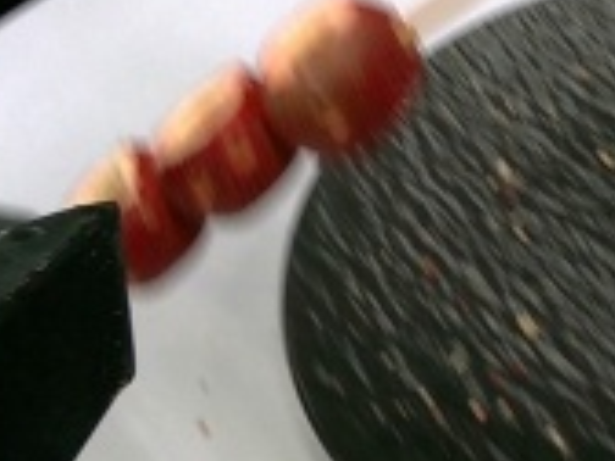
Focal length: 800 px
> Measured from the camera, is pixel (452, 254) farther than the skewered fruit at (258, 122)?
yes
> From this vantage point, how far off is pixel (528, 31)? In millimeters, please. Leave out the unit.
272
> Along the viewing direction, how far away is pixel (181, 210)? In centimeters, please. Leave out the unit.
16.8
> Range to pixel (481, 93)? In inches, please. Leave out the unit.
10.6
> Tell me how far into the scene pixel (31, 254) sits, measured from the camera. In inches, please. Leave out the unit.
3.3
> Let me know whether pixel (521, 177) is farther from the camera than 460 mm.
no
